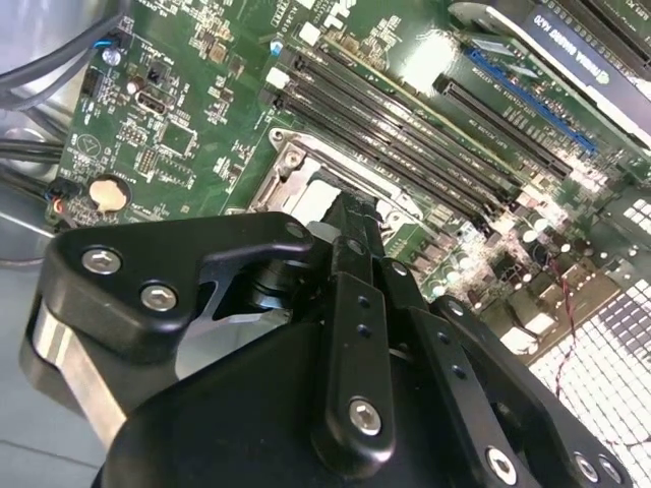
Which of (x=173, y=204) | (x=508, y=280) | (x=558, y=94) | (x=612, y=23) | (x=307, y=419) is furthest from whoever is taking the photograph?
(x=508, y=280)

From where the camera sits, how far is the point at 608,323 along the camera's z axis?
0.23 m

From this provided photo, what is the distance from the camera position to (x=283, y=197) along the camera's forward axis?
22.6 centimetres

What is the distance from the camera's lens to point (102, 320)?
0.07 meters

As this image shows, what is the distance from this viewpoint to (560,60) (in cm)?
13.3

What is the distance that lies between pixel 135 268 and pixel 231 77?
0.504 feet

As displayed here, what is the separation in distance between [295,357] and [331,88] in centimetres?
15.7

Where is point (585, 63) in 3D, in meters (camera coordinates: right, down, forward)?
(0.088, -0.060, 0.133)

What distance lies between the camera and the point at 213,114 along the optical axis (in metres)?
0.21

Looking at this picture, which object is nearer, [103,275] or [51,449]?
[103,275]

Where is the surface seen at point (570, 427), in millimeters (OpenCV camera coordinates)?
(52, 39, 85)

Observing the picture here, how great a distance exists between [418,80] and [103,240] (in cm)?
17.4

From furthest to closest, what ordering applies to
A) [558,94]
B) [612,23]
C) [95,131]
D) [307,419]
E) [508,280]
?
1. [508,280]
2. [95,131]
3. [612,23]
4. [558,94]
5. [307,419]

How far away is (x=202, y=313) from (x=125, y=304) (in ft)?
0.09

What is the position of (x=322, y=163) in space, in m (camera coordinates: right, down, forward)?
(0.000, -0.043, 0.218)

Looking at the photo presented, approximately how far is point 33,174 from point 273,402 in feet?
0.82

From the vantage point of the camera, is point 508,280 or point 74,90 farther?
point 508,280

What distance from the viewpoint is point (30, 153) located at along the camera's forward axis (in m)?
0.23

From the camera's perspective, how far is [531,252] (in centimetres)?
25.6

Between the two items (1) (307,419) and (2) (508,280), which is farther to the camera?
(2) (508,280)

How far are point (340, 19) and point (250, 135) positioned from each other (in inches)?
2.82

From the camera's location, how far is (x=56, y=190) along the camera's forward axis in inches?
8.39

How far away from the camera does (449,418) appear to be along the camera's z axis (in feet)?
0.23
